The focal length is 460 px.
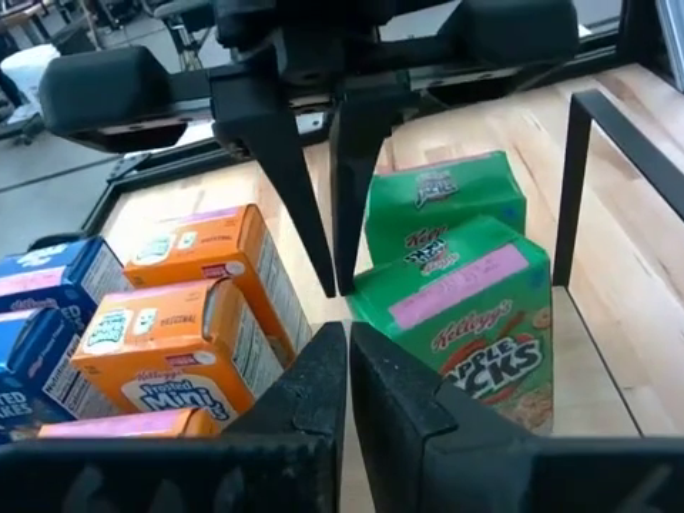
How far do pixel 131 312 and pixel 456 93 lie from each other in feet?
0.58

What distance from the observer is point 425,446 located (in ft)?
0.19

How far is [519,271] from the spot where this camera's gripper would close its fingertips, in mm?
89

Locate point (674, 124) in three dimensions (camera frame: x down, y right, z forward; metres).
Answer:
(-0.134, 0.337, 0.495)

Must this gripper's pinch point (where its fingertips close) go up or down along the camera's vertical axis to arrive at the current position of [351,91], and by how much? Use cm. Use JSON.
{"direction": "up", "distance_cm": 7.7}

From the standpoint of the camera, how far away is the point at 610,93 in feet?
1.86

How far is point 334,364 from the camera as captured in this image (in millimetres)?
80

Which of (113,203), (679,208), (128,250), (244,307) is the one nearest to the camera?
(679,208)

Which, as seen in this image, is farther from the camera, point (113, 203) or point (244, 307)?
point (113, 203)

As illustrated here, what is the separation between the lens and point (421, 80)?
17.4 centimetres

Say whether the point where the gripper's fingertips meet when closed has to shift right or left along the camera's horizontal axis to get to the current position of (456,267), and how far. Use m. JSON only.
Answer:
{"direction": "right", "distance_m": 0.042}

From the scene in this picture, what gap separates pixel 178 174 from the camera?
0.68 meters

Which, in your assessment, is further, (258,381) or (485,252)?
(258,381)

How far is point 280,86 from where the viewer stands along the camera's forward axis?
0.534 feet

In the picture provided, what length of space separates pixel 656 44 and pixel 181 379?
25.56 inches

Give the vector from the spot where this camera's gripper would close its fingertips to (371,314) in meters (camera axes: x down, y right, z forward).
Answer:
(0.002, 0.009, 0.065)

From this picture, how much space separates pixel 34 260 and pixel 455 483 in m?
0.29

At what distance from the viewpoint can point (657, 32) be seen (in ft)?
1.85

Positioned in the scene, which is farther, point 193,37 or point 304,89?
point 193,37

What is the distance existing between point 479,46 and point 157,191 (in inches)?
23.43

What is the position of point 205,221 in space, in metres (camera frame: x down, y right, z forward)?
(-0.019, -0.075, 0.249)

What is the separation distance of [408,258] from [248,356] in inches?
3.49

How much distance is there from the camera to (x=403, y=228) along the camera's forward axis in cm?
22.0

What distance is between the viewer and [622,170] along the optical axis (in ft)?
1.51

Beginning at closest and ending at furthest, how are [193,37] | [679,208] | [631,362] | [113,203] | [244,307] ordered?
[679,208] < [244,307] < [631,362] < [113,203] < [193,37]

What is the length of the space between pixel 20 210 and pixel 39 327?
3242mm

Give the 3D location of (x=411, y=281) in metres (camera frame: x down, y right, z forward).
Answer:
(0.010, 0.026, 0.182)
